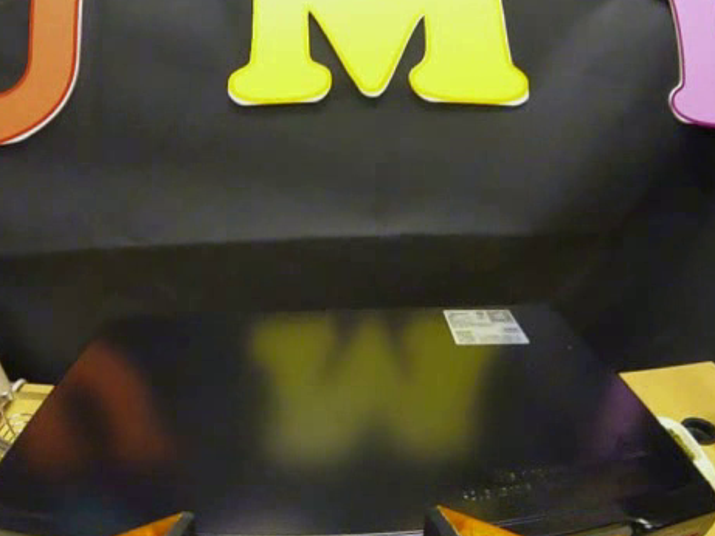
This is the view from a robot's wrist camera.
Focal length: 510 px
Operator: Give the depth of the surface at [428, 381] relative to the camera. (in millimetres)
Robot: 225 mm
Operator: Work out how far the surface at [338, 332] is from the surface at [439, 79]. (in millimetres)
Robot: 356 mm
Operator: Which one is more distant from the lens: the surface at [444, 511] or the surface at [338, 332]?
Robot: the surface at [338, 332]
